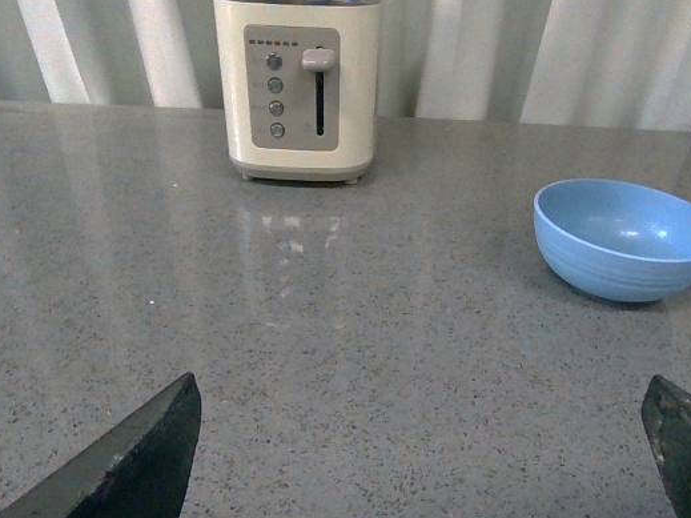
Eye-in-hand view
range the spot at (274, 48) to the blue bowl at (630, 237) - 13.7 inches
the blue bowl at (630, 237) to the spot at (567, 498) depth separation - 7.4 inches
range the spot at (23, 492) to the spot at (675, 69) - 33.9 inches
distance camera to the spot at (177, 509) - 3.6 inches
